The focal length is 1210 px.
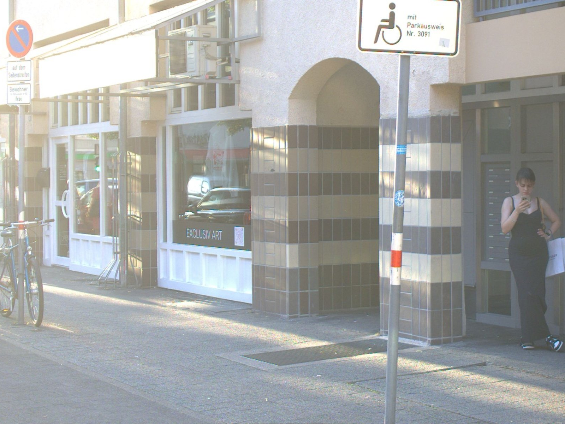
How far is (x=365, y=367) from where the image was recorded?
9941mm

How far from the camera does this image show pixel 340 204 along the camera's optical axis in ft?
43.7

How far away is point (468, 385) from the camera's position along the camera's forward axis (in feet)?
29.8

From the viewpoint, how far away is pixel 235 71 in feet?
48.1

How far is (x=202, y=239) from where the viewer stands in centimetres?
1534

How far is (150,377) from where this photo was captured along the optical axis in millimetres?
9761

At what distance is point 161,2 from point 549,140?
6.29 metres

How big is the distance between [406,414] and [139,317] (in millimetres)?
6085

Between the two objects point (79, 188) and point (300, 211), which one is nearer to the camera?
point (300, 211)

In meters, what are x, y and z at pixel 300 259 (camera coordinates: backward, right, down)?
(-12.79, 0.19, 0.50)

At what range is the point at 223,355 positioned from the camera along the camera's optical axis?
1082cm

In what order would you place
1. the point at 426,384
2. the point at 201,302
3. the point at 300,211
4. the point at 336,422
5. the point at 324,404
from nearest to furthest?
the point at 336,422 < the point at 324,404 < the point at 426,384 < the point at 300,211 < the point at 201,302

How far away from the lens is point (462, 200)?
10.7m

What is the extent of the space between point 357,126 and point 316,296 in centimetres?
196

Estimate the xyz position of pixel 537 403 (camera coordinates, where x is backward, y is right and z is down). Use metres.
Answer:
(-8.38, 1.77, 1.32)

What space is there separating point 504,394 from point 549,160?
3.37m

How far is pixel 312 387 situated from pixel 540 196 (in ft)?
8.79

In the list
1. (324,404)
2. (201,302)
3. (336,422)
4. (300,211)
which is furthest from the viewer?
(201,302)

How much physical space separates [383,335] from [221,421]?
4100mm

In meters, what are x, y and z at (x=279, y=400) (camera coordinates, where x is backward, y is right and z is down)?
(-8.64, -0.02, 1.34)

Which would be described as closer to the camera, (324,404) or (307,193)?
(324,404)

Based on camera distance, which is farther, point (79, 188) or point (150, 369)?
point (79, 188)

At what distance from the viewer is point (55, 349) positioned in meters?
11.5
